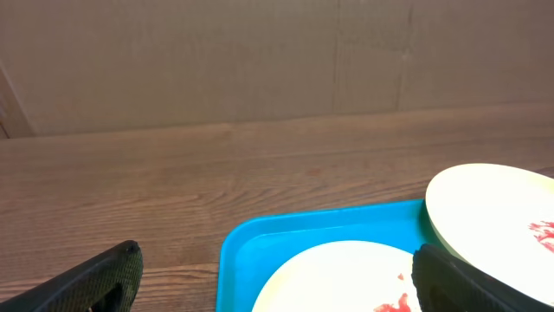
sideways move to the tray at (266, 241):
left by 14 millimetres
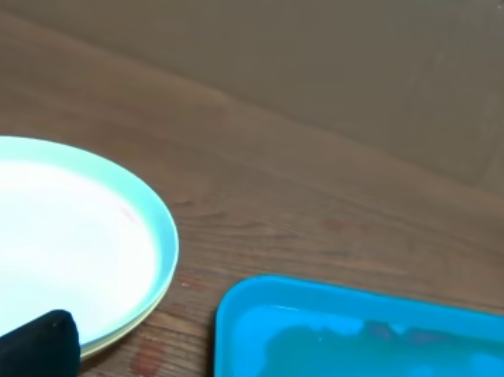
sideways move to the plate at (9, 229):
left by 185 millimetres
